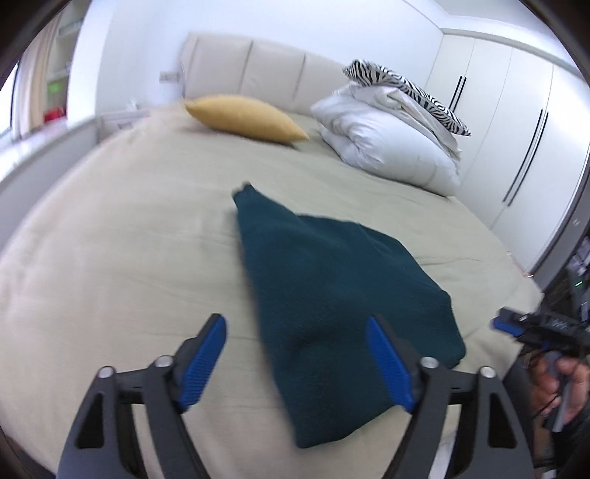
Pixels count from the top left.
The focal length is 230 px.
Depth reading at the dark teal knitted garment located at (332,294), in centimetres? Reply in plain English.
Answer: The estimated depth of the dark teal knitted garment located at (332,294) from the camera is 20.2 centimetres.
What's the distance from my viewpoint to the beige bedsheet located at (110,239), in centimetres? Reply in plain English.
Answer: From the lens, the beige bedsheet located at (110,239) is about 20.5 centimetres away.
From the camera, how far is the headboard located at (250,70), in centimetres? Reply in plain English.
Answer: The z-distance from the camera to the headboard located at (250,70) is 134.6 centimetres.
Need to know the nearer one: the mustard cushion located at (246,117) or the surface at (426,384). Reply in plain English.
Answer: In this photo, of the mustard cushion located at (246,117) and the surface at (426,384), the one closer to the camera is the surface at (426,384).
Distance of the zebra-patterned pillow located at (409,87) from the lens, in centimetres? Reply in plain English.
Answer: In this image, the depth of the zebra-patterned pillow located at (409,87) is roughly 58.9 centimetres.
